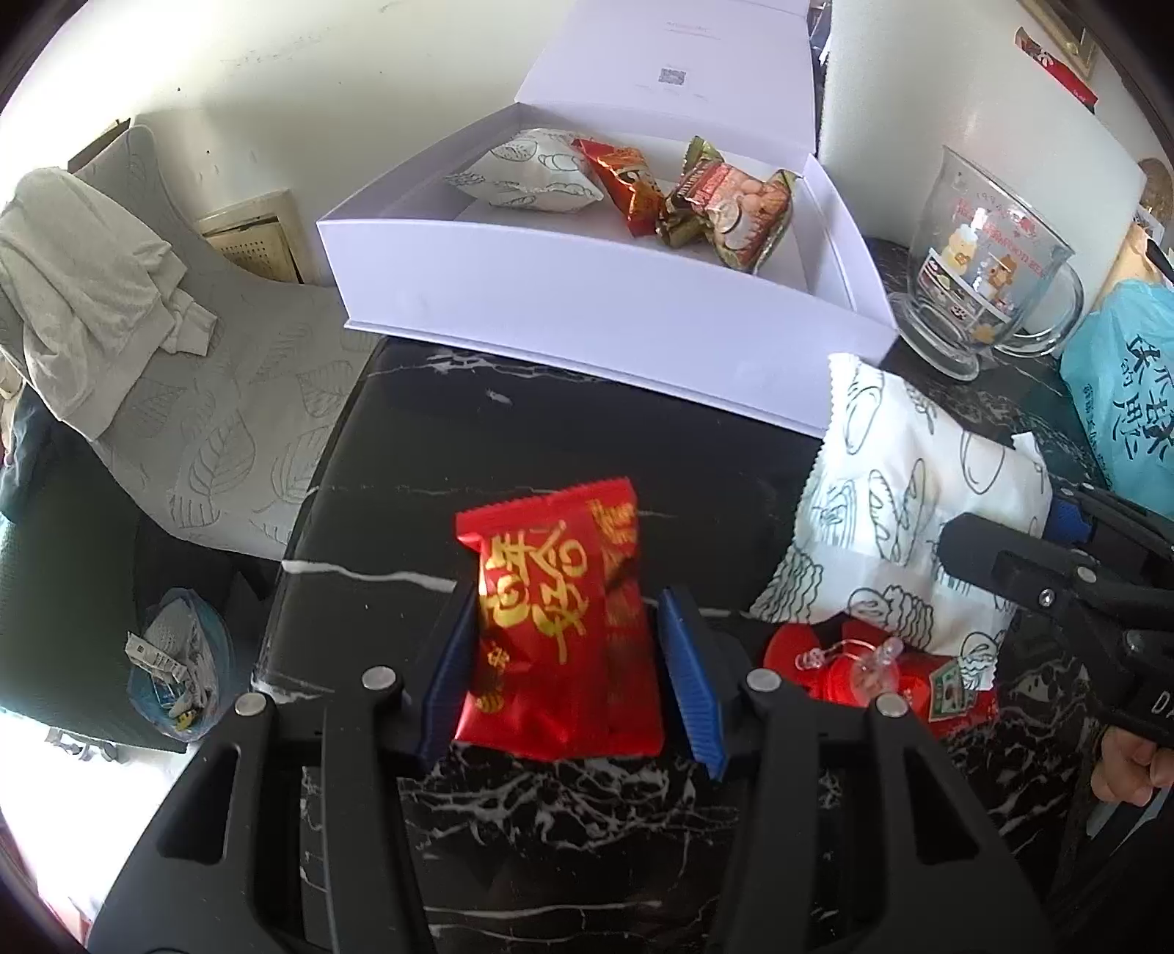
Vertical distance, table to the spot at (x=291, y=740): 5 cm
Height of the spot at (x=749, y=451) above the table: 0 cm
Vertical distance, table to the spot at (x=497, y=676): 2 cm
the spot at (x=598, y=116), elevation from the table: 5 cm
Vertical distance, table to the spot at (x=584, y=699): 2 cm
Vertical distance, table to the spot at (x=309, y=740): 5 cm
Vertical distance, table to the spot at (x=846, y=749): 5 cm
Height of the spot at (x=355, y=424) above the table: 0 cm
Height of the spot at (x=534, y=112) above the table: 5 cm
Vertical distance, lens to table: 13 cm
